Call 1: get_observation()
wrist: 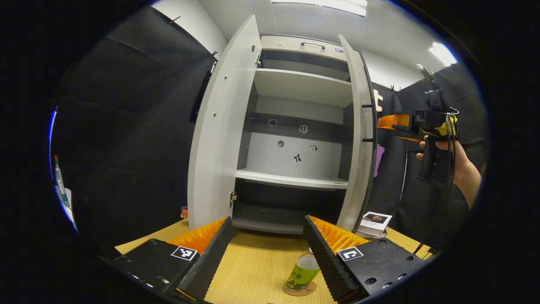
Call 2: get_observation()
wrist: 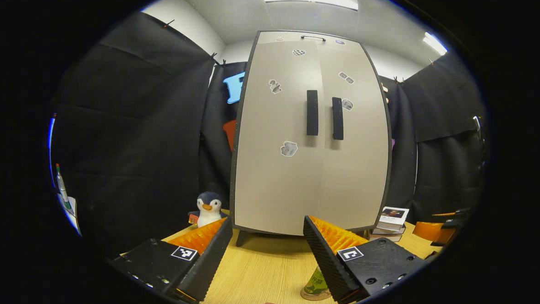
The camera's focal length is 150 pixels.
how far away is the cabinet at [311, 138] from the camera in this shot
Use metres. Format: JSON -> {"result_m": 0.387}
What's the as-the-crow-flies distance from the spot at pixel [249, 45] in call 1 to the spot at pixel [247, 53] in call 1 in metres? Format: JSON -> {"result_m": 0.035}
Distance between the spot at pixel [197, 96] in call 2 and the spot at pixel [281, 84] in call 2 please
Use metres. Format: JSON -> {"result_m": 0.885}
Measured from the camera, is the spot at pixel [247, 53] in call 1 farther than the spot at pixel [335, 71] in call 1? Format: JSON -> {"result": false}
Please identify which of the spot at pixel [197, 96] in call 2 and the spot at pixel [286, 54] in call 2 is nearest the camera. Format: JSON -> {"result": "spot at pixel [286, 54] in call 2"}
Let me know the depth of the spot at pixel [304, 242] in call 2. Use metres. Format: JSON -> {"result_m": 0.474}
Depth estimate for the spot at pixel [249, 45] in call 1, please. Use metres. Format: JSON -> {"result_m": 0.322}
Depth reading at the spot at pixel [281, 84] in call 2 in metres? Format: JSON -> {"result_m": 0.423}
